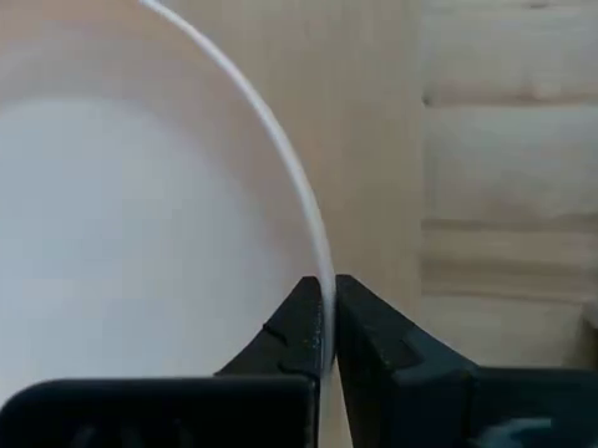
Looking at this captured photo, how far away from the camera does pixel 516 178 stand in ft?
0.52

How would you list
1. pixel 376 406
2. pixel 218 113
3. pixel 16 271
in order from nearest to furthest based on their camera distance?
1. pixel 376 406
2. pixel 218 113
3. pixel 16 271

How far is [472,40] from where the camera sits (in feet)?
0.50

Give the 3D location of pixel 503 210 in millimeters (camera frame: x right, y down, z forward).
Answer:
(80, -5, 159)

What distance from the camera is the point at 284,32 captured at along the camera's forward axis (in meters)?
0.17

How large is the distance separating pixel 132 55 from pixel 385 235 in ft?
0.38

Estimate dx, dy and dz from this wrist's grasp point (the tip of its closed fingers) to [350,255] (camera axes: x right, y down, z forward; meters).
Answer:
(0.014, -0.005, 0.064)

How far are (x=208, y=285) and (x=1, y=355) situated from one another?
9.2 centimetres

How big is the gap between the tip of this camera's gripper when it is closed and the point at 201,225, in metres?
0.05

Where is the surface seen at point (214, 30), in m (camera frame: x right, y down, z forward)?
(-0.036, -0.083, 0.173)

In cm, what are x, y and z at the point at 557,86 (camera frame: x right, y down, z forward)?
(9.5, -5.0, 14.9)

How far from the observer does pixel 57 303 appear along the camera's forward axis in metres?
0.14

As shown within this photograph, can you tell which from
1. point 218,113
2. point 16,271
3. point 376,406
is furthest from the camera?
point 16,271

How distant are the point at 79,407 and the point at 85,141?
0.12m

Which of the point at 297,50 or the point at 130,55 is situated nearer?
the point at 130,55

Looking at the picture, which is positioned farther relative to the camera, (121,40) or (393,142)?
(393,142)

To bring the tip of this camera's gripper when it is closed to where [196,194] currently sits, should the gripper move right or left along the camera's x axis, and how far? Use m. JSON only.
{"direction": "left", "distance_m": 0.041}

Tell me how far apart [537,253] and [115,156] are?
0.16 metres

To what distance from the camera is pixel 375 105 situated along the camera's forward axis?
0.536ft

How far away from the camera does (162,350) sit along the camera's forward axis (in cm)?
13.7

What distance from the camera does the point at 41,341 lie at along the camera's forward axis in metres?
0.15

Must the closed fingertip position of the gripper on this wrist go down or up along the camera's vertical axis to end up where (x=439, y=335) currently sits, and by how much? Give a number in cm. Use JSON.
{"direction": "down", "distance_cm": 2.8}

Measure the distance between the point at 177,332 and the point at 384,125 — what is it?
0.11 m

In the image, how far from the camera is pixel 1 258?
14.7cm

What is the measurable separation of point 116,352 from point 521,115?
0.565 ft

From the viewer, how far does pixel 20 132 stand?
0.458 ft

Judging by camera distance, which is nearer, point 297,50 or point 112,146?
point 112,146
